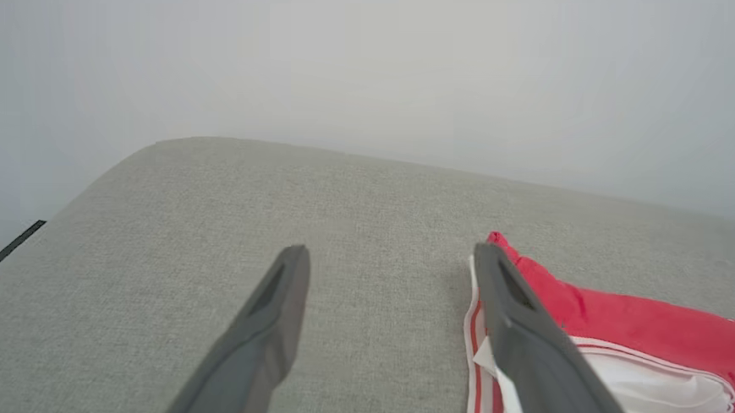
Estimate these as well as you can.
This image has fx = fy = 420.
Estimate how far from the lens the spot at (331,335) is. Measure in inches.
Maybe 10.0 in.

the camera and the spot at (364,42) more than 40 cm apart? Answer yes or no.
Yes

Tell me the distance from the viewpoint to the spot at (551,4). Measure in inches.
20.8 in from the camera.

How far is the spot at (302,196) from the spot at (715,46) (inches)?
Straight line: 24.3 in.

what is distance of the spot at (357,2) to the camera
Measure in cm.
55.4 cm, roughly.

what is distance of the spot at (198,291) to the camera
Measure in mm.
Roughly 277 mm from the viewpoint.

